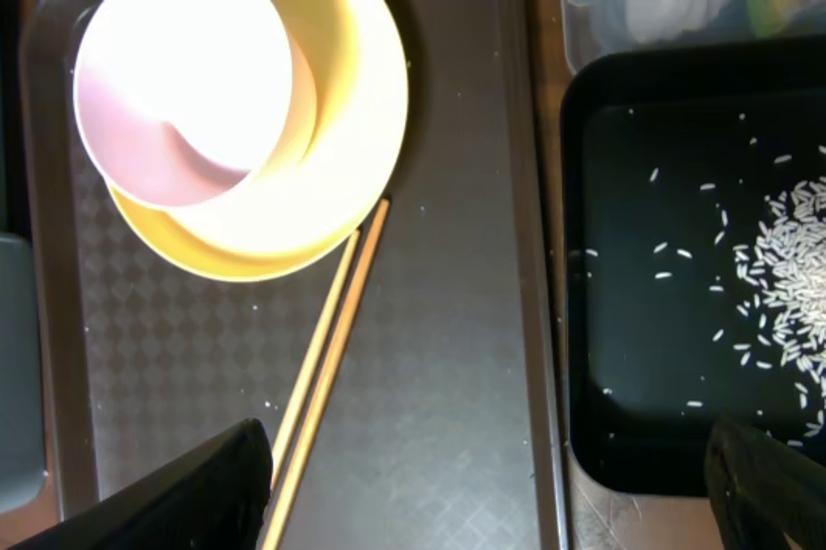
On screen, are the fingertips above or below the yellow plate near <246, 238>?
The fingertips appear below the yellow plate near <246, 238> in the frame.
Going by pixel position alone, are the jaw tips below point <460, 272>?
Yes.
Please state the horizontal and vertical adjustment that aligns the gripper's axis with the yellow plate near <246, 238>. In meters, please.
In the end effector's frame, pointing the fingers straight at the yellow plate near <246, 238> calls for a shift of 0.13 m left and 0.03 m down.
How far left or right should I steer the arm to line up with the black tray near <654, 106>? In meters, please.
To be in line with the black tray near <654, 106>, the fingertips should slide 0.08 m right.
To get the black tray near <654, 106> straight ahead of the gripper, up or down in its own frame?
In gripper coordinates, the vertical direction toward the black tray near <654, 106> is up.
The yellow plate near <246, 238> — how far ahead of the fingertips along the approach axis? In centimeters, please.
The gripper's remaining advance to be level with the yellow plate near <246, 238> is 20 cm.
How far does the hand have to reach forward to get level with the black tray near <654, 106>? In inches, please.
Only counting the approach direction, the black tray near <654, 106> is forward of the fingertip plane by 7 in.
